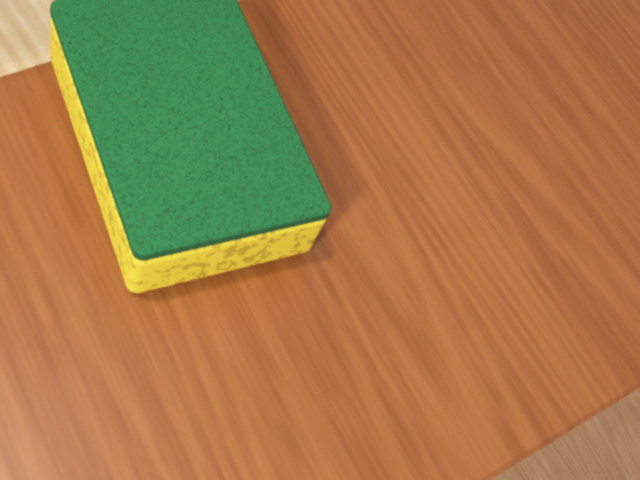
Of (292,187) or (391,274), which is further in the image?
(391,274)

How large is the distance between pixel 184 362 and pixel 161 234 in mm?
46

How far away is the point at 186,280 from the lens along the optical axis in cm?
28.9

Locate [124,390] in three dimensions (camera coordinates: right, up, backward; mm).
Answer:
(-64, -49, -267)

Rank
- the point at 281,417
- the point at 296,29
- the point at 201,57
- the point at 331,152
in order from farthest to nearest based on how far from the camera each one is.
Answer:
the point at 296,29, the point at 331,152, the point at 201,57, the point at 281,417

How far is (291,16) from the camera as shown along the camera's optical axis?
0.373m

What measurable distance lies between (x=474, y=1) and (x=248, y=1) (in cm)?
12.0

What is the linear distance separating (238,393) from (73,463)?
0.057 meters

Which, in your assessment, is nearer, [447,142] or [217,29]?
[217,29]

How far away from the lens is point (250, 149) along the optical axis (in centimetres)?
29.0

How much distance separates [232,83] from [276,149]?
3.2 cm

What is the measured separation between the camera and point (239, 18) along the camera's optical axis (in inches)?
12.61

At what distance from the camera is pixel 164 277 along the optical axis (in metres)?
0.280

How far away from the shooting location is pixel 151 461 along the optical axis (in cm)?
25.8

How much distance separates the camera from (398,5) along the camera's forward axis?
0.397m

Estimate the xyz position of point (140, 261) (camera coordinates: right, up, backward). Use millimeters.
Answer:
(-58, -7, -265)

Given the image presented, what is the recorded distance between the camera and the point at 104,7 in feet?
0.998
